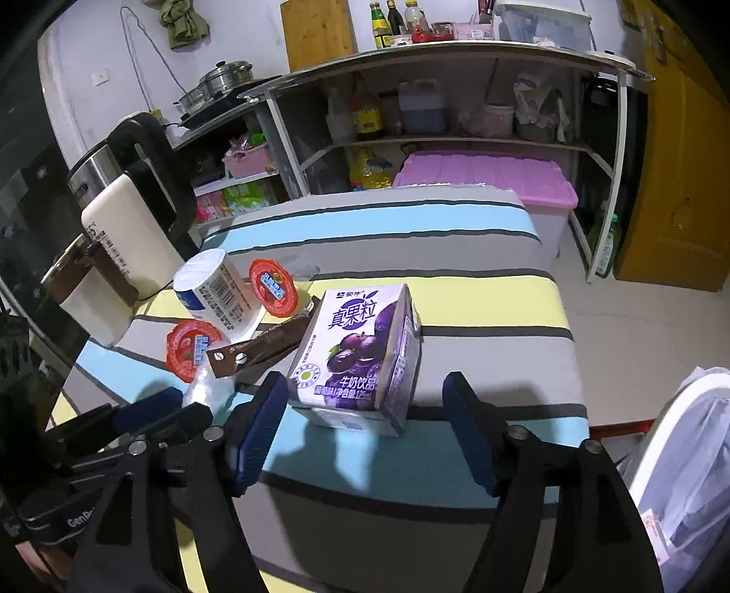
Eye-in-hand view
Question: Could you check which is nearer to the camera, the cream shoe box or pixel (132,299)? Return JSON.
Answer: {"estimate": null}

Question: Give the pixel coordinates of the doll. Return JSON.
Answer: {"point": null}

Question: Find a carton and give the pixel. Return JSON.
Answer: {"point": [361, 351]}

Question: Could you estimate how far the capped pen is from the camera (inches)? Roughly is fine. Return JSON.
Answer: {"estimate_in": null}

Question: From the camera's point of view, is the tabletop at (456,292) or pixel (168,151) farther away? Return JSON.
Answer: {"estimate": "pixel (168,151)"}

